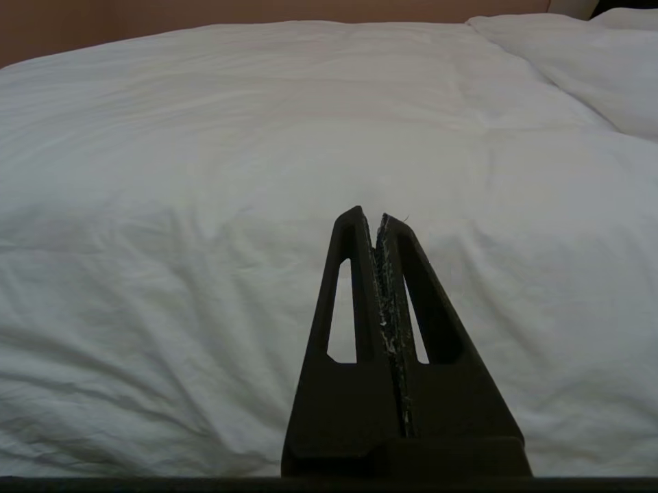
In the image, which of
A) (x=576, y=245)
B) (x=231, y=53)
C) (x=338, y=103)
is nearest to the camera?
(x=576, y=245)

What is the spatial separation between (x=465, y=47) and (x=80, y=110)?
971mm

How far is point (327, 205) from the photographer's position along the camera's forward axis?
1.538 feet

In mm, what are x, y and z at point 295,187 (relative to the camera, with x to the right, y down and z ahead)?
(-37, -64, 483)

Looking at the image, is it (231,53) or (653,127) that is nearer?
(653,127)

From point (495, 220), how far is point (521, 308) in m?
0.090

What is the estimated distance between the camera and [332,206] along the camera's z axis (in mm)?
468

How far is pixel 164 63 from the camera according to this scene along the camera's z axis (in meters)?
0.991

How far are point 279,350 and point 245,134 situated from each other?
0.279 m

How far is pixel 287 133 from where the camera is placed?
559 mm

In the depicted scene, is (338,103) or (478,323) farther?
(338,103)

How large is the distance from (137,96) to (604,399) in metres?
0.785

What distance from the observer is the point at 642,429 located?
0.418 meters

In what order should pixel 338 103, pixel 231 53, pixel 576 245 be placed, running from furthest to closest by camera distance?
pixel 231 53 > pixel 338 103 > pixel 576 245

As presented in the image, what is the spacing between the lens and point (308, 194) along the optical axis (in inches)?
18.76

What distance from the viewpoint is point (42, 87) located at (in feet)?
2.551

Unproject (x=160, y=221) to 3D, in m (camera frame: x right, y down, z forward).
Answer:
(-0.181, -0.027, 0.478)

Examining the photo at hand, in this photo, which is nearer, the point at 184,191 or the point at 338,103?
the point at 184,191

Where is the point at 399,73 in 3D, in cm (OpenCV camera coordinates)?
(14.8, -36.4, 91.9)

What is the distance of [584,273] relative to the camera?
41.7 cm

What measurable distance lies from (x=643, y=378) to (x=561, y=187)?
203 mm

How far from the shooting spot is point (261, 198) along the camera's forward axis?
47.8 cm

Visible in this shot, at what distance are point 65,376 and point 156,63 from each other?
2.437 feet
